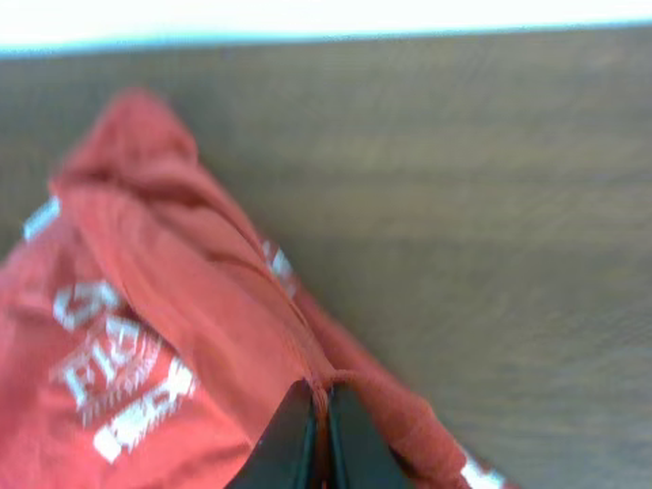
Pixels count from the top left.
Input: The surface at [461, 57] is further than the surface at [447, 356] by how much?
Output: about 6 centimeters
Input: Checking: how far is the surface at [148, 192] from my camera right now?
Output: about 24 centimeters
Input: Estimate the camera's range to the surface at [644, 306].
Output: about 22 centimeters
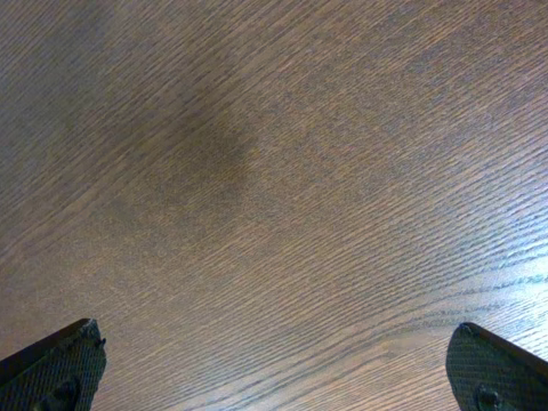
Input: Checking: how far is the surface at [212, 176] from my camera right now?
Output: about 22 centimeters
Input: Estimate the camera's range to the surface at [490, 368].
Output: about 8 centimeters
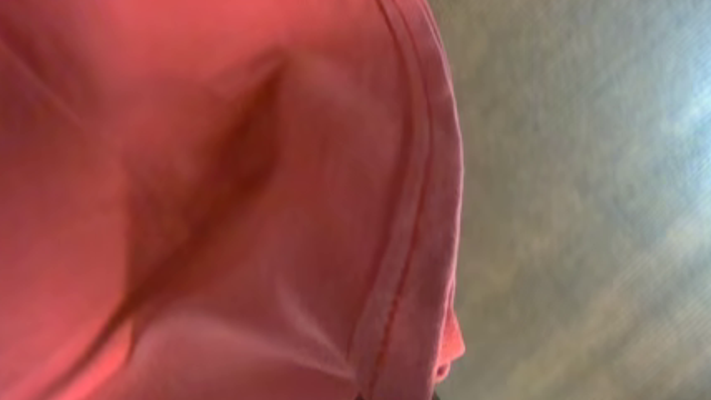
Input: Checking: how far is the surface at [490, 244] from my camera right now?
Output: about 26 centimeters
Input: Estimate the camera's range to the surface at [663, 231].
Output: about 24 centimeters
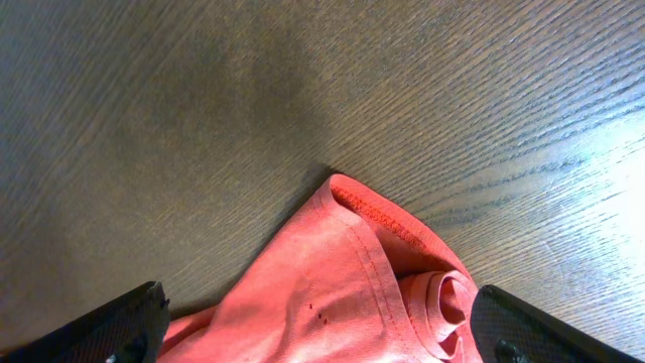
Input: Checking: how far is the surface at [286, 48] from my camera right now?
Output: about 16 centimeters
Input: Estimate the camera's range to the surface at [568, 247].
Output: about 16 centimeters
